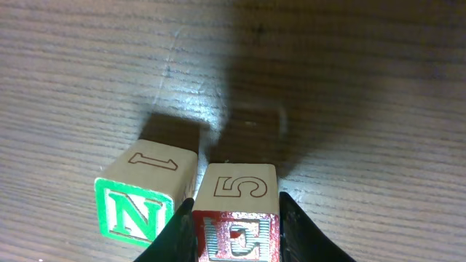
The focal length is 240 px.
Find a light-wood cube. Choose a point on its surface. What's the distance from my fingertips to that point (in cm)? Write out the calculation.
Where the fingertips would meet: at (230, 216), depth ≈ 9.5 cm
Light-wood cube: at (144, 185), depth ≈ 8.4 cm
Ahead = object depth - fingertip depth = 8.4 - 9.5 = -1.1 cm
Right of the fingertips ≈ -3.1 cm
Down from the fingertips ≈ -1.5 cm
Distance = sqrt(ahead^2 + right^2 + down^2) = sqrt((-1.1)^2 + (-3.1)^2 + (-1.5)^2) = 3.6 cm
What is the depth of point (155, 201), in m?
0.08
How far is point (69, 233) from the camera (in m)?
0.14
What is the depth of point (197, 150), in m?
0.11
